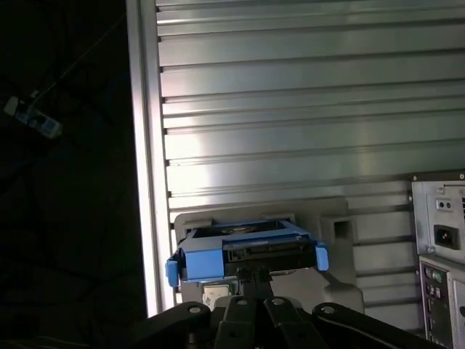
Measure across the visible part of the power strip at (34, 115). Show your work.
Physical span ≈ 7.1 cm
Opposite edges: (29, 126), (38, 110)
Span in the image = √((38 − 29)² + (126 − 110)²) = 18 px
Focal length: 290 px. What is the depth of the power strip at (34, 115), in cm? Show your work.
Depth = focal length × physical span ÷ span in the image = 290 × 7.1 ÷ 18 = 114.4 cm
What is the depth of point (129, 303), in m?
1.143
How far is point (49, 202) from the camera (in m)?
1.122
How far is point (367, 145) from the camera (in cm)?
36.3
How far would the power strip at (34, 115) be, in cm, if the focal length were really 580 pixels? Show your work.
Depth = focal length × physical span ÷ span in the image = 580 × 7.1 ÷ 18 = 228.8 cm
